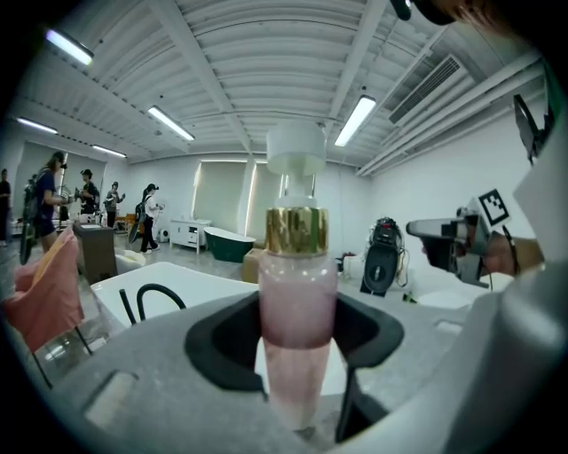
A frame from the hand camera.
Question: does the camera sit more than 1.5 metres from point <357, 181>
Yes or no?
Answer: yes

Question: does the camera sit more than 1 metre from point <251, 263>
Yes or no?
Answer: yes

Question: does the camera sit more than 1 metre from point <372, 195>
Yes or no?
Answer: yes

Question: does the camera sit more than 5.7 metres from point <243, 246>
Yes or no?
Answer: no

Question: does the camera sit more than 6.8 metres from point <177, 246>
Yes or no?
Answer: no

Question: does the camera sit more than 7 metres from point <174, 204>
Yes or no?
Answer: no

